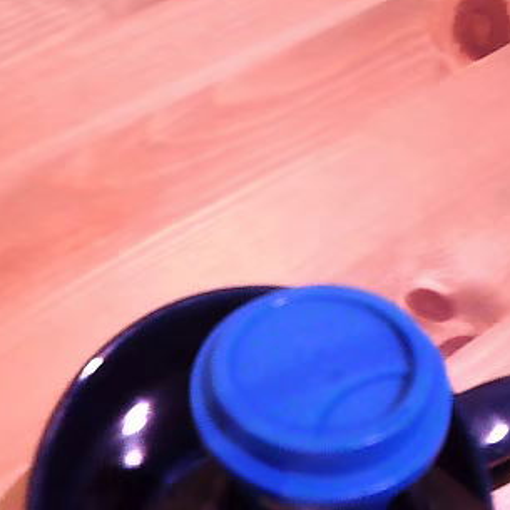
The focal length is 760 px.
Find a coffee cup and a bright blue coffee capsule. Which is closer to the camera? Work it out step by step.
Coffee cup: pixel (102, 448), depth ~ 14.9 cm
Bright blue coffee capsule: pixel (318, 395), depth ~ 9.2 cm
Depths: 9.2 < 14.9
Closer to the camera: bright blue coffee capsule
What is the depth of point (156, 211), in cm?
26.2
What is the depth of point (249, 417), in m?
0.089
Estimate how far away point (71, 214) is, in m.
0.258
